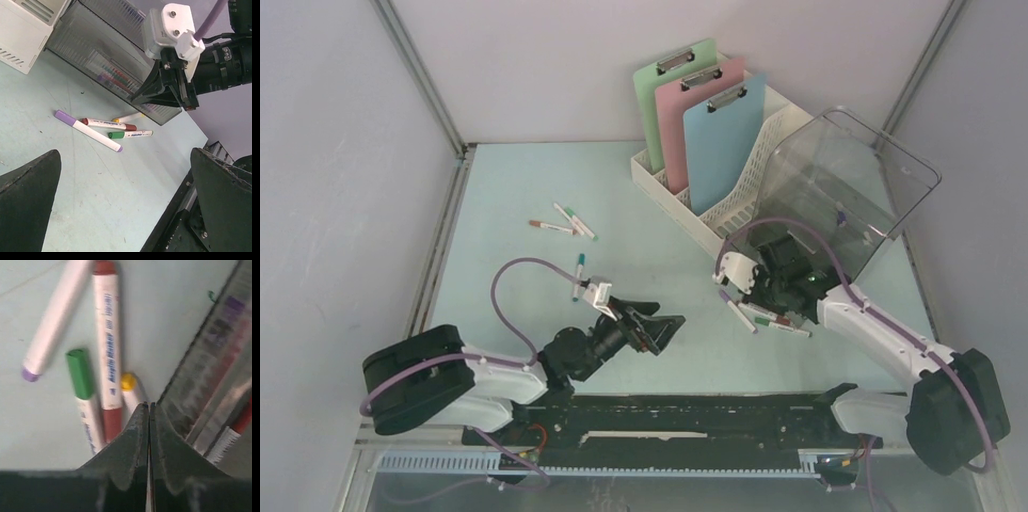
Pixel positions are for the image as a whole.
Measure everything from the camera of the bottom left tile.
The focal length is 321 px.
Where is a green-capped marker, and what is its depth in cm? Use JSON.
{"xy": [84, 395], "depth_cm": 20.0}
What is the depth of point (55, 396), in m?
0.205
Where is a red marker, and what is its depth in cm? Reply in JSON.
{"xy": [107, 343], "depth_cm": 18.9}
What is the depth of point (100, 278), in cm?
17.1
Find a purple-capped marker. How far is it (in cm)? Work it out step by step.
Pixel: (65, 306)
Opposite edges: (60, 279), (82, 289)
Apparent size = sqrt((82 - 60)^2 + (289 - 279)^2) = 24 px
Actual size: about 1.3 cm
Depth = focal length * actual size / apparent size = 321 * 1.3 / 24 = 17.4 cm
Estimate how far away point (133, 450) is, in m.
0.089
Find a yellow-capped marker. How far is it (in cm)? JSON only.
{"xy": [130, 383], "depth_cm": 21.1}
